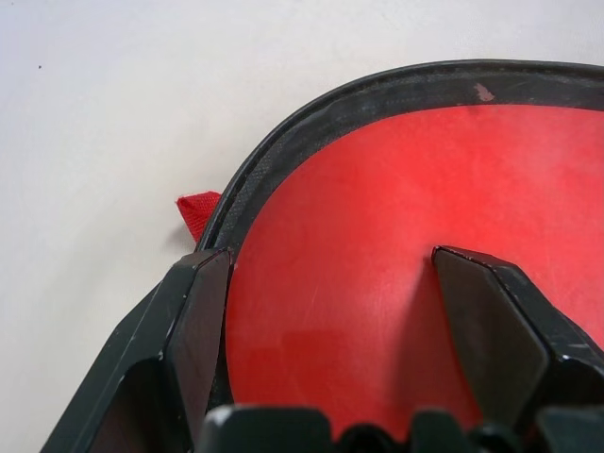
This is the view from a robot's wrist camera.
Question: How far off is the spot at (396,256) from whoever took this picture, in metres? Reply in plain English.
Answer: From where the picture was taken, the spot at (396,256) is about 0.106 metres away.

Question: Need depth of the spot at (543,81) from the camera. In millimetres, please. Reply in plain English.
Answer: The camera sees the spot at (543,81) at a depth of 130 millimetres.

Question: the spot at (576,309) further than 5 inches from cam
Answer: No

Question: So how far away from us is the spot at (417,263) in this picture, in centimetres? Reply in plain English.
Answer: The spot at (417,263) appears at a camera distance of 10.5 centimetres.

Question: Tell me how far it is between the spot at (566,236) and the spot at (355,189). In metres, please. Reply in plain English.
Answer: The distance separating the spot at (566,236) and the spot at (355,189) is roughly 0.062 metres.

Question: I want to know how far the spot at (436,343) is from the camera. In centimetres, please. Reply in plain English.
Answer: The spot at (436,343) has a depth from the camera of 9.5 centimetres.

